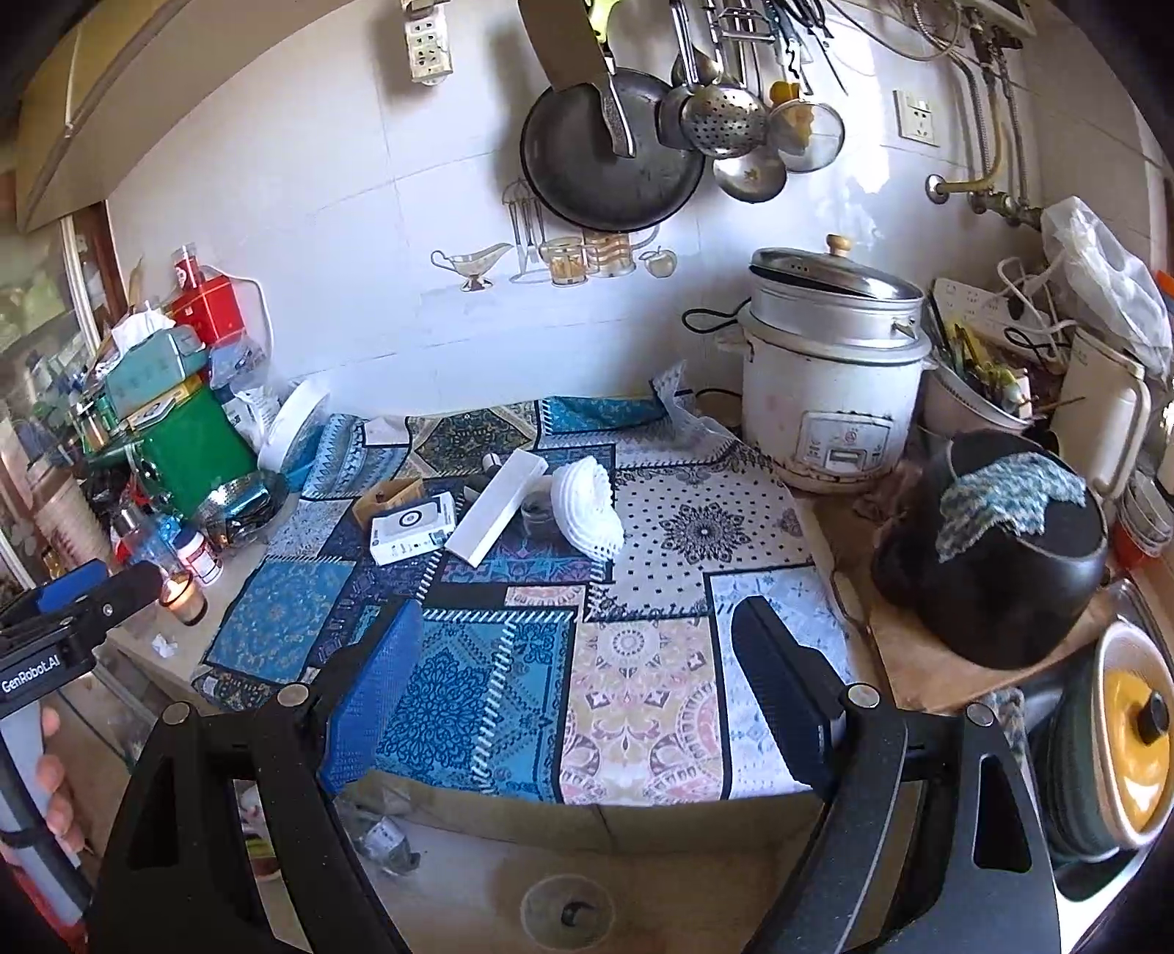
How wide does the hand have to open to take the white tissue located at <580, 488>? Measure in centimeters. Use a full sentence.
From the image, the width of the white tissue located at <580, 488> is estimated at 6.0 centimeters.
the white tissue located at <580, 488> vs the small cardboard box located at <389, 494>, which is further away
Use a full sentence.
Of the white tissue located at <580, 488> and the small cardboard box located at <389, 494>, the more remote from the camera is the small cardboard box.
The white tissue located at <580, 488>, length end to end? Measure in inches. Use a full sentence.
In the real world, the longest dimension of the white tissue located at <580, 488> is about 4.1 inches.
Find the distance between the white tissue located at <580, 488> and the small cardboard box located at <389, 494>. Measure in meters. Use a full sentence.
The distance from the white tissue located at <580, 488> to the small cardboard box located at <389, 494> is 0.332 meters.
